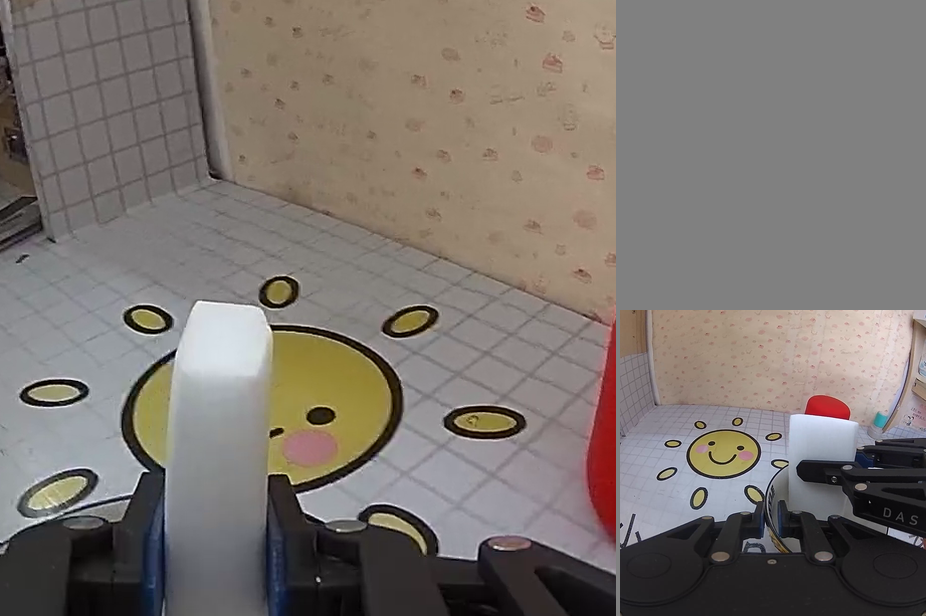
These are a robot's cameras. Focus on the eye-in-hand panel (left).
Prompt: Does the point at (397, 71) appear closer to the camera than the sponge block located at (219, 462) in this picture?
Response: Nope.

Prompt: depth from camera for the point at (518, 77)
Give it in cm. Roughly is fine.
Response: 34cm.

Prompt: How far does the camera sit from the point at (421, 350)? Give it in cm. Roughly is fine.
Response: 35cm.

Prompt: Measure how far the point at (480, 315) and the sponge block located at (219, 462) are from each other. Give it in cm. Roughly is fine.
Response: 29cm.

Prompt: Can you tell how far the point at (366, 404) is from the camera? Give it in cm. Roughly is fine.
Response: 32cm.

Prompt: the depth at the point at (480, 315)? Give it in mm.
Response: 375mm.

